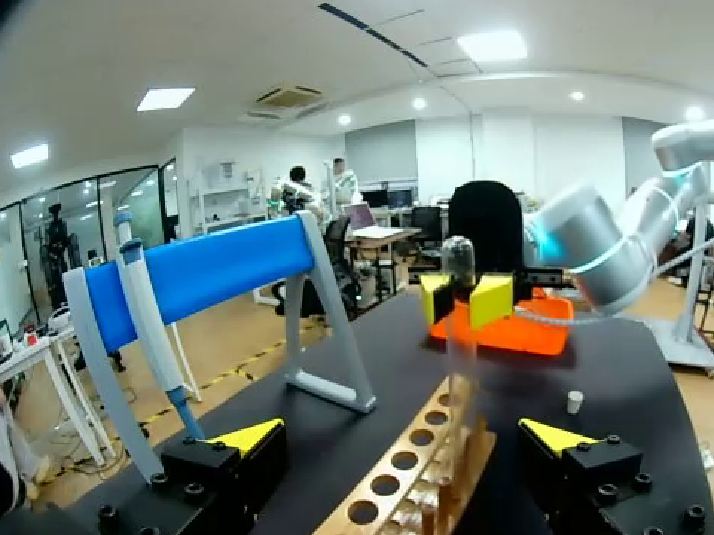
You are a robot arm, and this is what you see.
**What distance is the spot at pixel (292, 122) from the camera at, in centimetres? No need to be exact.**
477 centimetres, roughly.

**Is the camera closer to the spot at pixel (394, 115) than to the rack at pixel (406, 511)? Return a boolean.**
false

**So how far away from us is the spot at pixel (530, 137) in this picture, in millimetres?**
It's about 4154 millimetres away.

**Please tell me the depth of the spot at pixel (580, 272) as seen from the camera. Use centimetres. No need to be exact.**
Around 32 centimetres.

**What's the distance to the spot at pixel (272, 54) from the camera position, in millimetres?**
I'd estimate 2510 millimetres.

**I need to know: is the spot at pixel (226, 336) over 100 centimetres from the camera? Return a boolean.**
true

